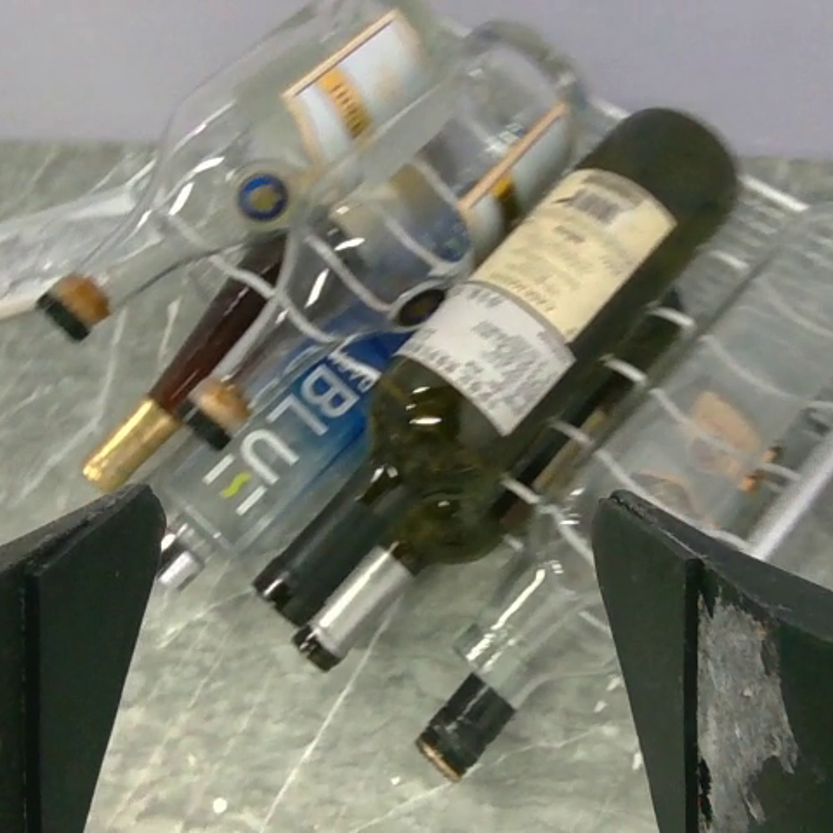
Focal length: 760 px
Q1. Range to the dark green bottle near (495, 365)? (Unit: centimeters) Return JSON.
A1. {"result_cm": 31.0}

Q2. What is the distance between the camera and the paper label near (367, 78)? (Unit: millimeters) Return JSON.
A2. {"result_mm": 384}

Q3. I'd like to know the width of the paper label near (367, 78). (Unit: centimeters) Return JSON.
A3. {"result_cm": 4.0}

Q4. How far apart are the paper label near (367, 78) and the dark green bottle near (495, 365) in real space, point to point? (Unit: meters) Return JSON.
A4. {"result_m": 0.178}

